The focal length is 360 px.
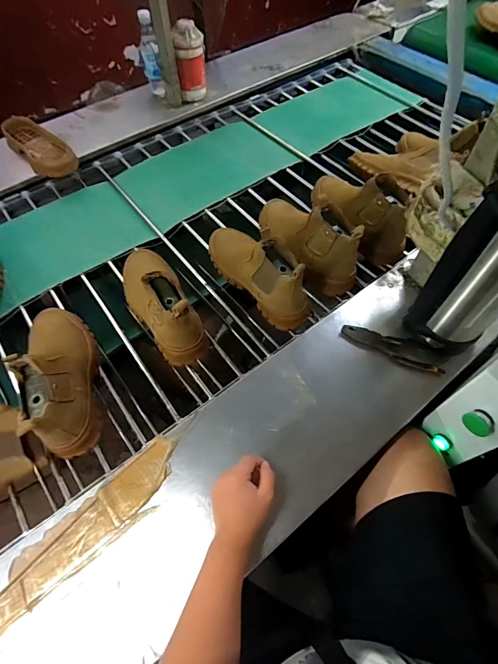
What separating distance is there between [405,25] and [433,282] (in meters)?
1.603

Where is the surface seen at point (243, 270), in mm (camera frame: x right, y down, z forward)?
(-10, -128, 744)

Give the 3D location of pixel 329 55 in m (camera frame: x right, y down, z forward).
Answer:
(0.321, -1.095, 1.414)

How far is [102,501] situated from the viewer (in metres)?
0.542

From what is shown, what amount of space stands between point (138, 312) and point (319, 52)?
4.448 ft

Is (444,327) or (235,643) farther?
(444,327)

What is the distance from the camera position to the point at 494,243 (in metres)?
0.478

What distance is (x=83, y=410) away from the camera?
0.600 m

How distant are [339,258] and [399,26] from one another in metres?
1.515

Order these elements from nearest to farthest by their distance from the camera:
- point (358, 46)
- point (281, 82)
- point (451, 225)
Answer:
1. point (451, 225)
2. point (281, 82)
3. point (358, 46)

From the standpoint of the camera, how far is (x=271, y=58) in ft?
4.462

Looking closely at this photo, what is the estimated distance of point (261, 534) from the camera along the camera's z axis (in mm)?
520

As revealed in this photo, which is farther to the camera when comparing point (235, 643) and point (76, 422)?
point (76, 422)

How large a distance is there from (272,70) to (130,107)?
546 millimetres

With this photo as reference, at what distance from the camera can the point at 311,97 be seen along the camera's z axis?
4.257ft

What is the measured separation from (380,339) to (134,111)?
1.126 metres

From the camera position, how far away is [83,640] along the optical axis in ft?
1.520

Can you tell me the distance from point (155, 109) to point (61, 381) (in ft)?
3.430

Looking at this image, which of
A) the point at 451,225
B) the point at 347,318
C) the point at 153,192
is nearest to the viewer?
the point at 451,225

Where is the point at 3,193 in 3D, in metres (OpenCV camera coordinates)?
(-0.699, -0.393, 1.015)

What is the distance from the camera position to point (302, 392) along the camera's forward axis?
63.1cm

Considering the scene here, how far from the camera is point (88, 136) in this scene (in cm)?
115.8

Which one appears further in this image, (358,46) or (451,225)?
(358,46)
